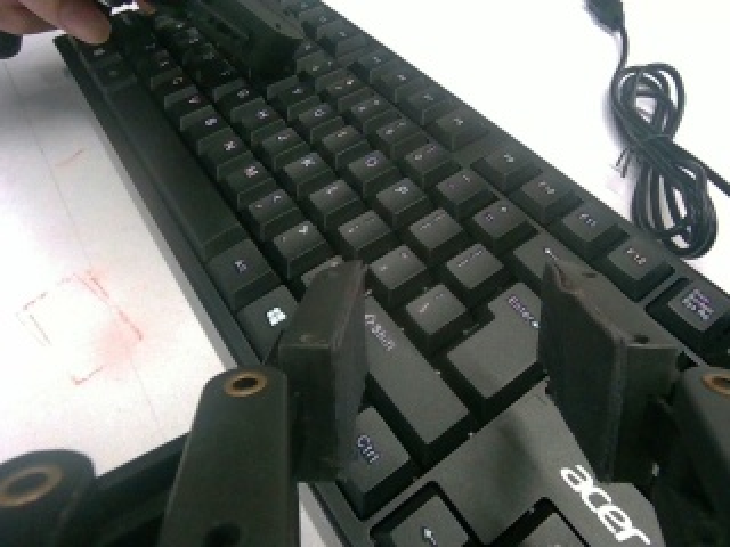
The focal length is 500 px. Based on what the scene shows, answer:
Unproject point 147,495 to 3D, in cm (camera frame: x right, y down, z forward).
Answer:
(-2.7, 2.8, 6.5)

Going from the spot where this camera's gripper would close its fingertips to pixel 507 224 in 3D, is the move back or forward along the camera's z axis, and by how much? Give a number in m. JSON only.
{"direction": "forward", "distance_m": 0.046}

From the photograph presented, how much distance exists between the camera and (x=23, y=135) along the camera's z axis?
244mm

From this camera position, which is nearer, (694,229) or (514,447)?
(514,447)

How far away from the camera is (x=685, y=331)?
0.13m

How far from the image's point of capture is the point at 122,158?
8.19 inches

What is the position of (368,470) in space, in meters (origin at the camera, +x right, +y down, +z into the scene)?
(0.001, 0.047, 0.119)

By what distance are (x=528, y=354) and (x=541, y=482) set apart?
0.03 metres

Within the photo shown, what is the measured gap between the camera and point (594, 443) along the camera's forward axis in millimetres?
77

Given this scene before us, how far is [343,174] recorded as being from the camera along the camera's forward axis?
18.4 centimetres

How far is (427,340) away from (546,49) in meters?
0.20

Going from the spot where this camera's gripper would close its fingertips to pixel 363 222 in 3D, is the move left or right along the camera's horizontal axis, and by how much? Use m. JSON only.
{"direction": "left", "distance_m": 0.019}

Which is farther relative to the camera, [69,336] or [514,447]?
[69,336]

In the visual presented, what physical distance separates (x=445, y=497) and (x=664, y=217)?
137 mm

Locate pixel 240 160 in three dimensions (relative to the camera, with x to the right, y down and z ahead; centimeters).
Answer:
(-4.6, -4.3, 19.2)

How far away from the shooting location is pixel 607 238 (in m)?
0.15

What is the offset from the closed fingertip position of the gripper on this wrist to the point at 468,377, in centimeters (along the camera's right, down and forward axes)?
(0.8, 2.1, 1.8)

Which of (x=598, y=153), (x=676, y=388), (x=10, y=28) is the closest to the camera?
(x=676, y=388)

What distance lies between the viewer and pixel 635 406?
0.07 metres

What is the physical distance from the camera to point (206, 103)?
215 millimetres

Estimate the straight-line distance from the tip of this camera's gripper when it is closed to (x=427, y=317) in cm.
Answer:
3.0

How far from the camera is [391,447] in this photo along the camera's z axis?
0.399 feet

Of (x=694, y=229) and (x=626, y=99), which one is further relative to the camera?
(x=626, y=99)

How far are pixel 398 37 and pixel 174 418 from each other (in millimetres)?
225

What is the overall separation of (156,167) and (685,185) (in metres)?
0.20

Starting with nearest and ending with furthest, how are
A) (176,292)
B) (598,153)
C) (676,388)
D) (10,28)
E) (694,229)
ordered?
(676,388)
(694,229)
(176,292)
(598,153)
(10,28)

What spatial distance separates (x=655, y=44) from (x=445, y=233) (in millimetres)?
201
